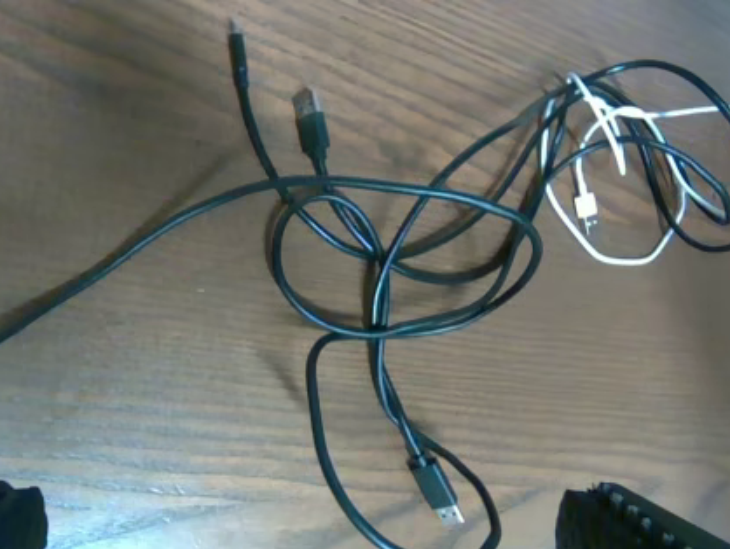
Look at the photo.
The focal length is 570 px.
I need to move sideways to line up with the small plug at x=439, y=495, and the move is 7.3 cm to the right.
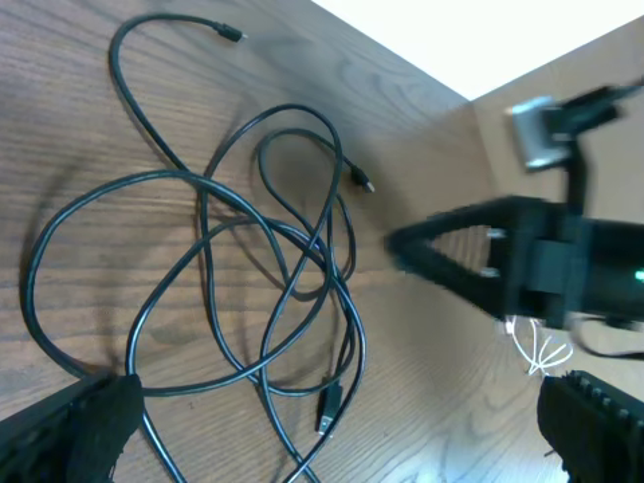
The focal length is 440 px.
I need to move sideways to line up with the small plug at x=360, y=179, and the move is 1.8 cm to the right.
